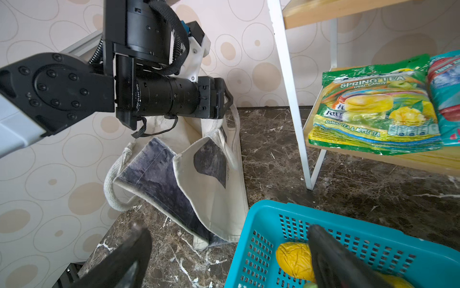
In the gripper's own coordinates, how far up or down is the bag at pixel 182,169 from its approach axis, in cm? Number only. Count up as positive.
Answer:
-4.7
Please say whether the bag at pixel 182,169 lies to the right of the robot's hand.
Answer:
no
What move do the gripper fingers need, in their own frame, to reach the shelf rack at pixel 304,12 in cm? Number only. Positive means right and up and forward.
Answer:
[+7.0, +12.1, +11.7]
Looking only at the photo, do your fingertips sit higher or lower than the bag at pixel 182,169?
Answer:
lower
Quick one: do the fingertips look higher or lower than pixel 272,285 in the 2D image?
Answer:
higher
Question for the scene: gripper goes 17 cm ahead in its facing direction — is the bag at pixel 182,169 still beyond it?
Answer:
no
